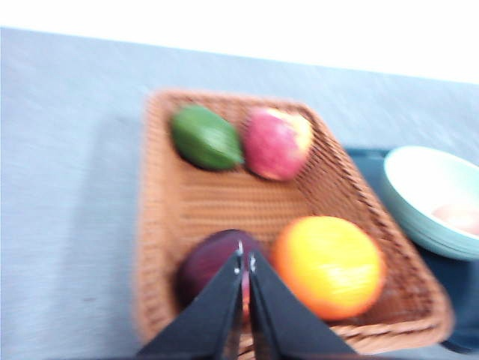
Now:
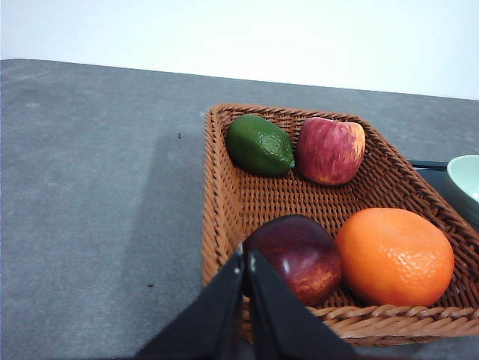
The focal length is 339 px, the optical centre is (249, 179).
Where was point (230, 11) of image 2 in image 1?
out of view
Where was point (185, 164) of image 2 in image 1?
[128, 155]
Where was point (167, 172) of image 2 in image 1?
[108, 165]
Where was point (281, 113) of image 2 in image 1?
[229, 101]
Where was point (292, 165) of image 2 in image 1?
[238, 160]
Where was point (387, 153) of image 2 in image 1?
[331, 149]
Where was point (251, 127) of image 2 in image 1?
[195, 122]
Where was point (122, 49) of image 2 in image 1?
[57, 11]
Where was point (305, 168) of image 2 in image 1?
[252, 163]
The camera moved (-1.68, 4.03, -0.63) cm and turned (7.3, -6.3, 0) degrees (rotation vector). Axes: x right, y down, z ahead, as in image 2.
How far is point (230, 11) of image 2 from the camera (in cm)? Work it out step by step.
In image 1: out of view, so can't triangulate
Estimated depth ≈ 63.8 cm
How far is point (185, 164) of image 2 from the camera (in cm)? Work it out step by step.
In image 1: (128, 155)
Lens distortion: small
Corrected for the turn = (128, 155) rotated by (-7.3, 6.3, 0) degrees = (169, 198)
Disparity in y = 198 - 164 = 34 px
Pixels from centre = 198 - 179 = 19 px
Depth = (focal length × move down - pixels from centre × move ahead) / disparity = (339 × 4.03 - 19 × (-0.63)) / 34 = (1366.17 - (-11.97)) / 34 = 1378.14 / 34 = 40.5 cm
